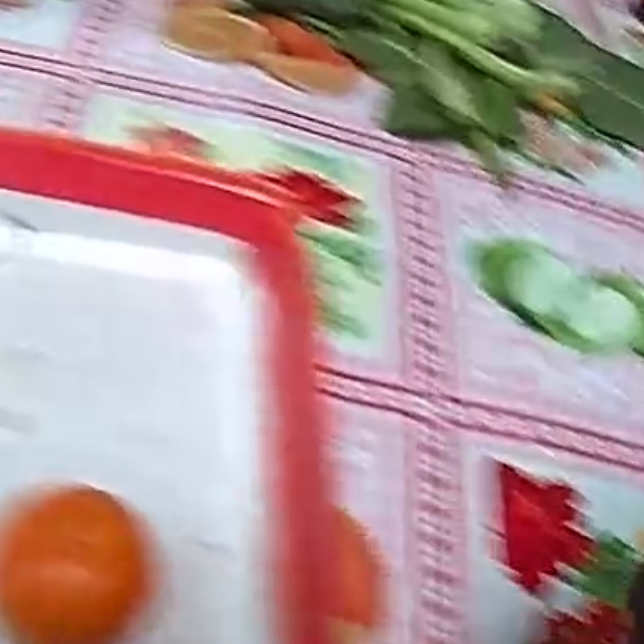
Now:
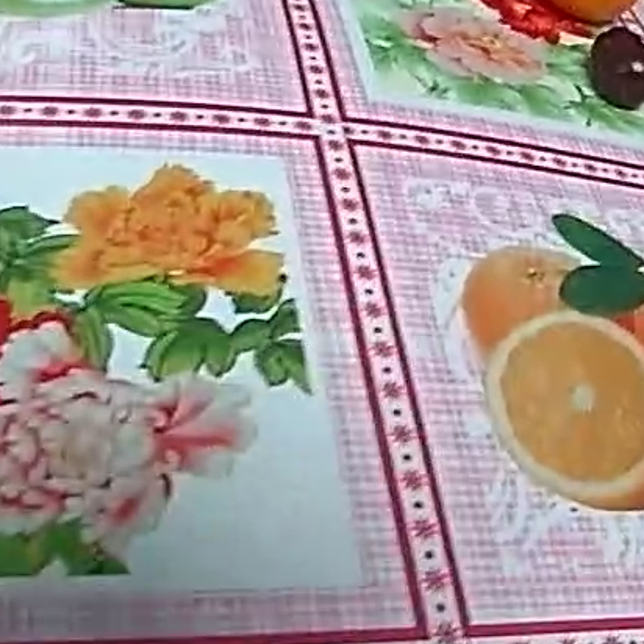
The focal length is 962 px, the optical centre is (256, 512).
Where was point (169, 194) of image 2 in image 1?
out of view
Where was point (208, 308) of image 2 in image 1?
out of view
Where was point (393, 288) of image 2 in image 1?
out of view
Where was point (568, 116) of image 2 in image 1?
out of view
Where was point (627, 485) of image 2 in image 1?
out of view
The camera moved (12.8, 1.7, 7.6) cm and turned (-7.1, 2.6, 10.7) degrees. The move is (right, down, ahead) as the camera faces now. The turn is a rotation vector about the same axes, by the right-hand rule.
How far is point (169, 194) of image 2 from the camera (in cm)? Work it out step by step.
Match in image 1: out of view, so can't triangulate
Depth ≈ 18.3 cm
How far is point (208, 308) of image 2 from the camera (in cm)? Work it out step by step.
Match in image 1: out of view, so can't triangulate
Depth ≈ 17.1 cm
